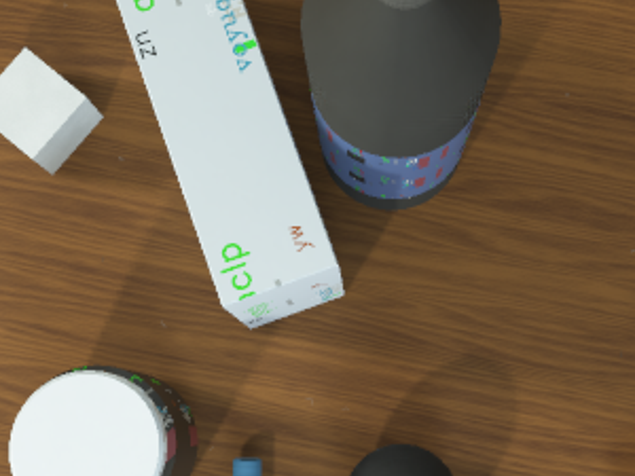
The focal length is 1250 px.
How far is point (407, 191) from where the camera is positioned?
2.335 feet

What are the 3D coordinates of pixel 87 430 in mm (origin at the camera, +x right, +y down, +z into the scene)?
(-117, 99, 648)

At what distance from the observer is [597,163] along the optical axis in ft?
2.529

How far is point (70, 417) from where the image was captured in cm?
64.9

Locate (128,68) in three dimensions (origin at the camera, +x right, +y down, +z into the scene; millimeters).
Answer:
(-118, -106, 792)

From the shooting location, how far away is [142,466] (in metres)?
0.644

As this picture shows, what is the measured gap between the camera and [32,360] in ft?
2.518

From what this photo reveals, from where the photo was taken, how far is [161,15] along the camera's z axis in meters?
0.639

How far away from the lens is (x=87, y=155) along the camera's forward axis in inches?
30.89

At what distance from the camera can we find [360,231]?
0.771 meters

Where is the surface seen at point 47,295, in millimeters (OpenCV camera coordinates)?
(-164, 35, 773)

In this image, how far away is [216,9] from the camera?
2.096 ft
